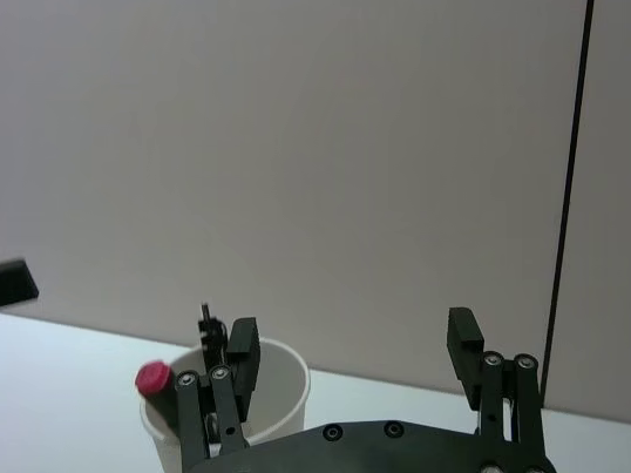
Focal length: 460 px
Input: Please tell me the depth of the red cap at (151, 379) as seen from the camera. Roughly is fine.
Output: That's 8 in.
